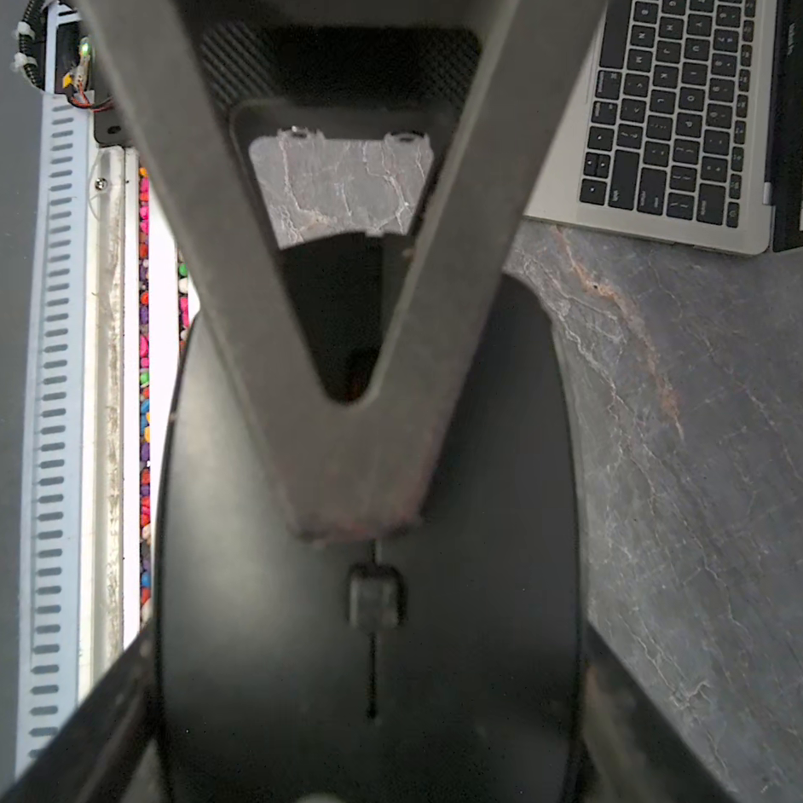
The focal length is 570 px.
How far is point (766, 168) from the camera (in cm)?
38.0
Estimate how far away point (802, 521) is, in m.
0.337
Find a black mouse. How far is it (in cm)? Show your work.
Position in the image: (393, 740)
Edges: (158, 563), (580, 563)
Size in pixels = 580 - 158 = 422 px
True size: about 5.4 cm
Distance = focal length * true size / size in pixels = 570 * 5.4 / 422 = 7.3 cm
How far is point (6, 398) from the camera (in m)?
0.408
